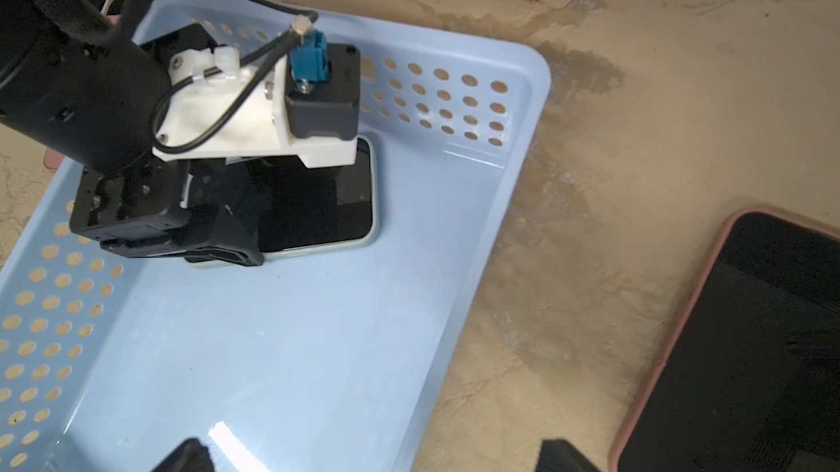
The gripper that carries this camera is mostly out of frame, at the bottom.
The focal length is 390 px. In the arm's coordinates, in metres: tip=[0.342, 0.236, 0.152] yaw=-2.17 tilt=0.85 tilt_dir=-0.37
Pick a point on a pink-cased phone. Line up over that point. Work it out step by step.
Pink-cased phone: pixel (770, 398)
Spot straight below the gripper: (412, 442)
Gap right in the picture ≈ 0.158 m
Gap up in the picture ≈ 0.017 m
Picture right, in the arm's axes = (cos(yaw), sin(yaw)) = (cos(-2.17), sin(-2.17)) = (-0.564, -0.826)
Picture up, in the arm's axes = (-sin(yaw), cos(yaw)) = (0.826, -0.564)
Move = gap right × picture right + gap up × picture up = 0.158 × (-0.564, -0.826) + 0.017 × (0.826, -0.564) = (-0.075, -0.140) m
Goal = tip + move = (0.342, 0.236) + (-0.075, -0.140) = (0.267, 0.096) m
Length of the move = √((-0.075)² + (-0.140)²) = 0.159 m
Already lined up (within 0.02 m)? 0.159 ≥ 0.02, so no
